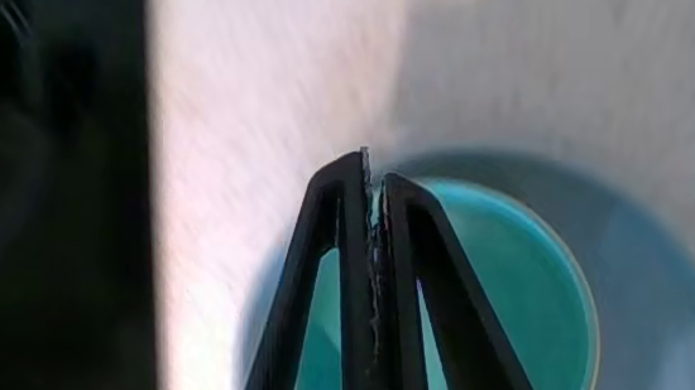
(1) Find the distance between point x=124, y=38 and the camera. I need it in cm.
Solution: Around 41 centimetres
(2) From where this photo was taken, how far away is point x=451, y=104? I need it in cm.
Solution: Around 37 centimetres
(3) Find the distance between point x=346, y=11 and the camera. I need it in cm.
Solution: Around 39 centimetres
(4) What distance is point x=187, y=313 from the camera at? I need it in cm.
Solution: Around 39 centimetres
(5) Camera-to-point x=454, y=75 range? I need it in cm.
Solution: Around 38 centimetres
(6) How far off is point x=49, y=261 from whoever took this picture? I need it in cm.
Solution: Around 41 centimetres
